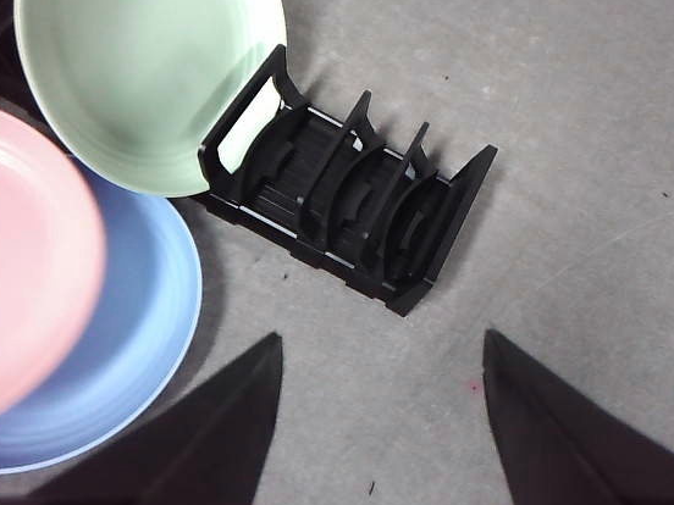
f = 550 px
Move the jaws to point at the green plate seen at [145, 25]: how far each way? A rough figure will do. Answer: Left: 6 in, up: 2 in
